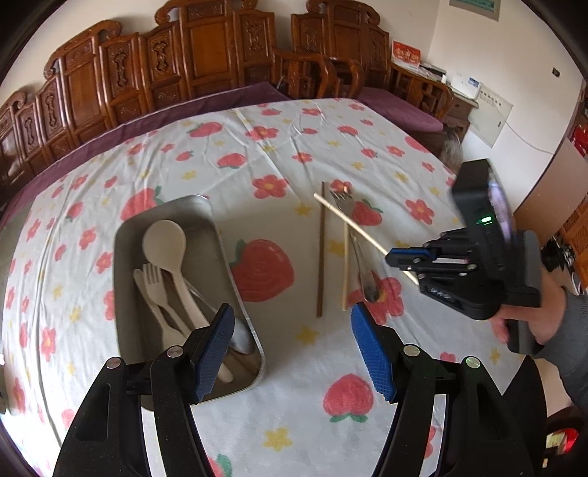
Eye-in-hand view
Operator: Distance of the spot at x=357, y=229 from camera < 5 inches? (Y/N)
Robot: N.
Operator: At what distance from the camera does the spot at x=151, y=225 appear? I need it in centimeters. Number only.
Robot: 23.5
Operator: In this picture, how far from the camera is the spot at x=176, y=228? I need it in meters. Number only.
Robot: 0.244
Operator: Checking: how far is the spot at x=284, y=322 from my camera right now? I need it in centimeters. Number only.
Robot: 21.8
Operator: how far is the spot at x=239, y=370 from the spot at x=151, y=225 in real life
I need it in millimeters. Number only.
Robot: 194
